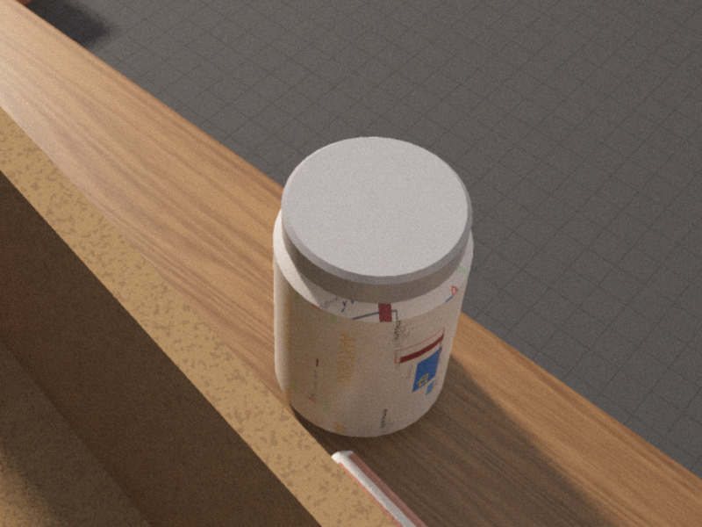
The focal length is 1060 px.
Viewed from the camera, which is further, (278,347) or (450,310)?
(278,347)

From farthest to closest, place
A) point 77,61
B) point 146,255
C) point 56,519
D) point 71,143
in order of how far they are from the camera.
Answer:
1. point 77,61
2. point 71,143
3. point 146,255
4. point 56,519

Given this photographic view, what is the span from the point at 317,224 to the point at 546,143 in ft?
3.676

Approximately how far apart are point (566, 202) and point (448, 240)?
1047mm

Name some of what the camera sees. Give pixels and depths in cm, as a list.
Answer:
- jar (368, 283): 35.1 cm

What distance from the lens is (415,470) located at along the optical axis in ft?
1.410

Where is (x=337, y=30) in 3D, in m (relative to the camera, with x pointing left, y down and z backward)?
(0.020, -0.341, -1.555)

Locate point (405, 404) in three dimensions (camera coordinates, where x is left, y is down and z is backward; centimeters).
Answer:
(-2.2, 5.5, -41.8)

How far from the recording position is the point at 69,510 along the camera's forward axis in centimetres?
40.9

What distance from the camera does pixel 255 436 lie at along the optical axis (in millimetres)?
247

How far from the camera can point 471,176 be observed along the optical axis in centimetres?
139.6

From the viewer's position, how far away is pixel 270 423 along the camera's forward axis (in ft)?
0.816

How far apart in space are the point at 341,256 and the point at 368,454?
0.368 feet

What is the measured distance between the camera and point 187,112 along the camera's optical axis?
143.9 cm

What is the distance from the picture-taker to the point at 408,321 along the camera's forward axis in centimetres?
36.7

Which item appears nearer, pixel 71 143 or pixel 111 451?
pixel 111 451

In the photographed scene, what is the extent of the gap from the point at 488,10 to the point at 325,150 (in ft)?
4.202

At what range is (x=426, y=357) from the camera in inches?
15.60
